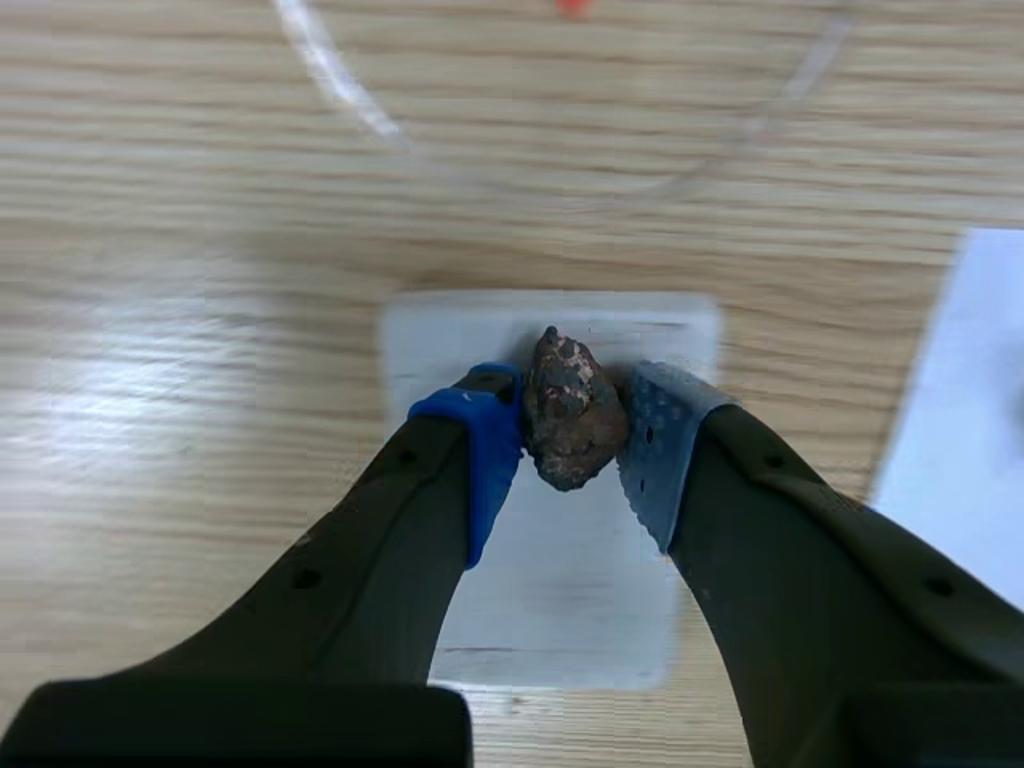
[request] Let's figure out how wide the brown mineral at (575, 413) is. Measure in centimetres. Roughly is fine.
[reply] Approximately 2 cm.
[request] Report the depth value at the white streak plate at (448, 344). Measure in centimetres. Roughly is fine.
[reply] Roughly 11 cm.
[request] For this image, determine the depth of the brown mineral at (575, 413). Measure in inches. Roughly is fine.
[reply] Depth: 5 in.
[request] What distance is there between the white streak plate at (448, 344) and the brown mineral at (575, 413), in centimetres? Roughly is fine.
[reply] ~3 cm
